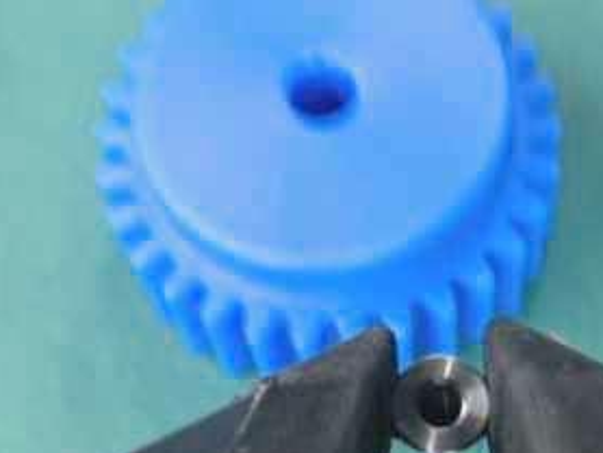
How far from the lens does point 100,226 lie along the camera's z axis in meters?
0.26

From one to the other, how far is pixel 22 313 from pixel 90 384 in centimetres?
1.9

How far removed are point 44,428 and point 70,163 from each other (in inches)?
2.00

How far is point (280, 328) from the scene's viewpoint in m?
0.20

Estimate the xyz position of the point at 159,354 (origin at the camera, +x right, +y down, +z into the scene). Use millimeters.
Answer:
(-25, 23, 251)

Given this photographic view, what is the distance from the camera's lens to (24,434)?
248mm

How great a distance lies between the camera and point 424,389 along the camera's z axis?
157mm

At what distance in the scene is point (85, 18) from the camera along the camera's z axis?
0.922 ft

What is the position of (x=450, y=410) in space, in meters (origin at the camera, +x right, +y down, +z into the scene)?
(0.017, 0.021, 0.157)

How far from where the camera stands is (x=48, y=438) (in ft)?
0.81

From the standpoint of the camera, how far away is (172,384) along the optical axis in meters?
0.25

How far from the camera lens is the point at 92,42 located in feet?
0.91

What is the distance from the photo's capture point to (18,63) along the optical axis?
10.97 inches

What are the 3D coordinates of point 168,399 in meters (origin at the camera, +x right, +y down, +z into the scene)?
(-0.023, 0.030, 0.247)
